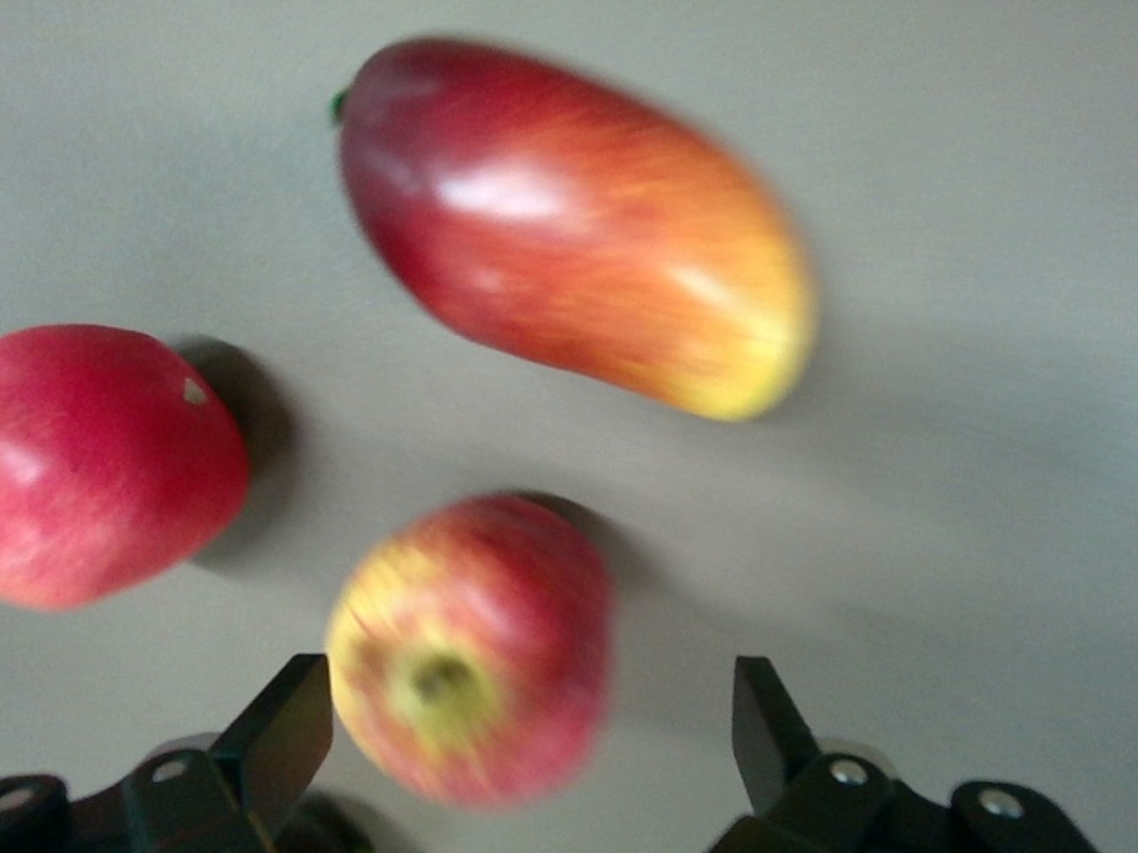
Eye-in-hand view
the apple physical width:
7 cm.
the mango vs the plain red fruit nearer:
The mango.
